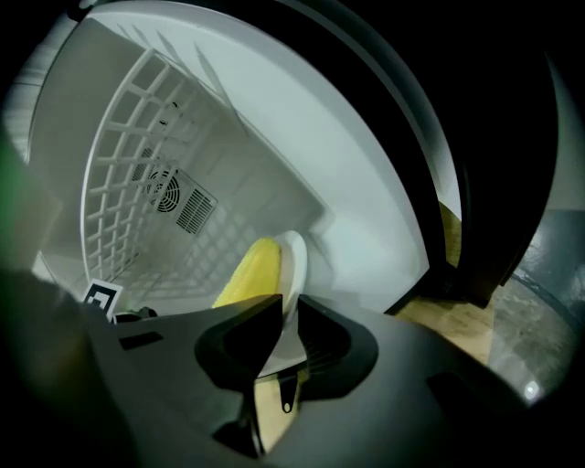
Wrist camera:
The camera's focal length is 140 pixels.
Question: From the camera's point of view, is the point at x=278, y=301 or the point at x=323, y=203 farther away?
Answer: The point at x=323, y=203.

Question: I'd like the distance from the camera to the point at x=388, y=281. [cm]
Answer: 8.7 cm.

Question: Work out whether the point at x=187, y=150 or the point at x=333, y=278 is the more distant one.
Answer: The point at x=187, y=150.

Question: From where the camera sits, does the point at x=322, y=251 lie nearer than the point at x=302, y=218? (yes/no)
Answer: Yes.

